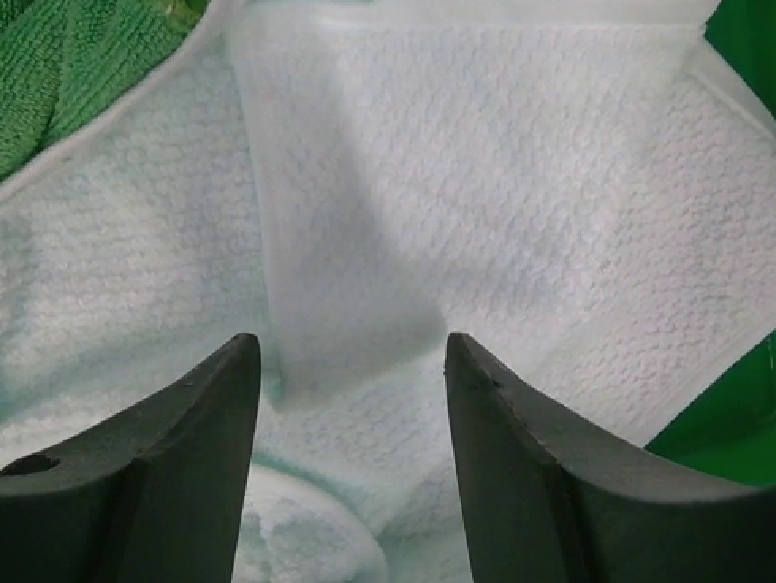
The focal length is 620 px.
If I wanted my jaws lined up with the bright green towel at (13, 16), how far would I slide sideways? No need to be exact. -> Approximately 7cm left.
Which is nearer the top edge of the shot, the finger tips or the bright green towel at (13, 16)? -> The bright green towel at (13, 16) is closer to the top edge than the finger tips.
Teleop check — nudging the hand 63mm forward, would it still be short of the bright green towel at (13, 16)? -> no
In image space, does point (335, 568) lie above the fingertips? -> No.
